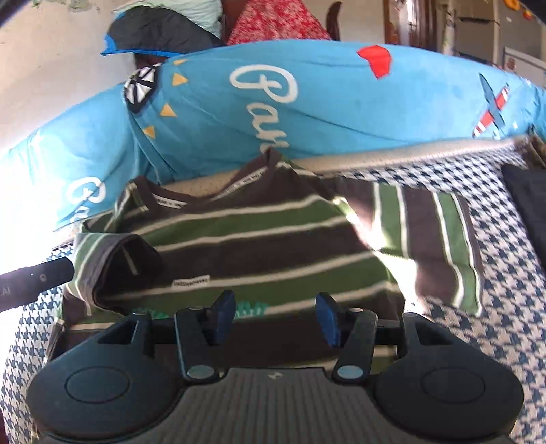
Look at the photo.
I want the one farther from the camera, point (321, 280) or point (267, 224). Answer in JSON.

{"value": "point (267, 224)"}

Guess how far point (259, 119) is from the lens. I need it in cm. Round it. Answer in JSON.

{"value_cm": 30}

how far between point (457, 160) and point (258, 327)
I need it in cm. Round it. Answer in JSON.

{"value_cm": 39}

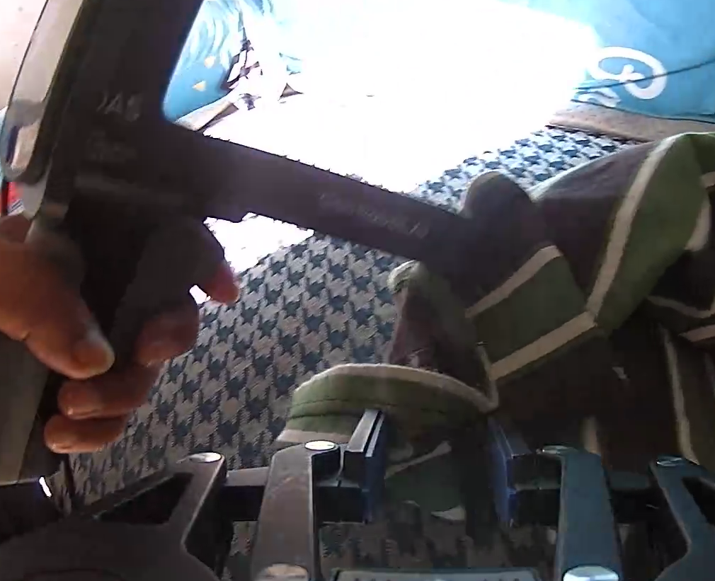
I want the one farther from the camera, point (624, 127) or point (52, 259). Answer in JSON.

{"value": "point (624, 127)"}

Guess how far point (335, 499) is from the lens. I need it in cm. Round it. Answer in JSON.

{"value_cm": 9}

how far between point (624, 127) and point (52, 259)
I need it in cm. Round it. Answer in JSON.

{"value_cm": 43}

